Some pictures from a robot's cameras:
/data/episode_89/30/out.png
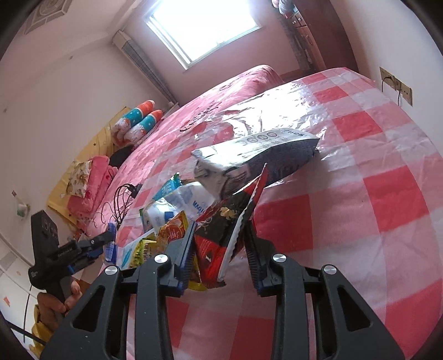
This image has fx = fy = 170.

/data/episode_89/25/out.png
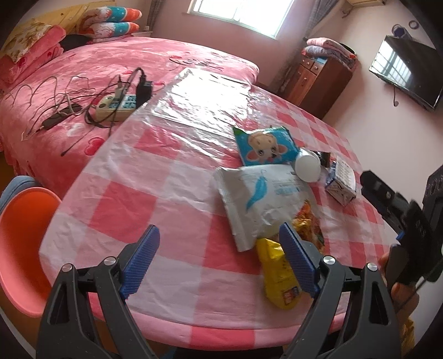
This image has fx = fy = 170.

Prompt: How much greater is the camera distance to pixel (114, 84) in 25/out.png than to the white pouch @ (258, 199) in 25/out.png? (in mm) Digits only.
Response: 291

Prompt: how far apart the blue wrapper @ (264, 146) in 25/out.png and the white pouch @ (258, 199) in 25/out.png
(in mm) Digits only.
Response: 93

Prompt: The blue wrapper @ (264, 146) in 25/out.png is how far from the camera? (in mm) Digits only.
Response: 228

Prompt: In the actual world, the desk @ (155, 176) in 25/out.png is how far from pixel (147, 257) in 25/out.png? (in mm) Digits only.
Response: 105

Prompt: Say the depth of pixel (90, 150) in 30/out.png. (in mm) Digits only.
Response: 1752

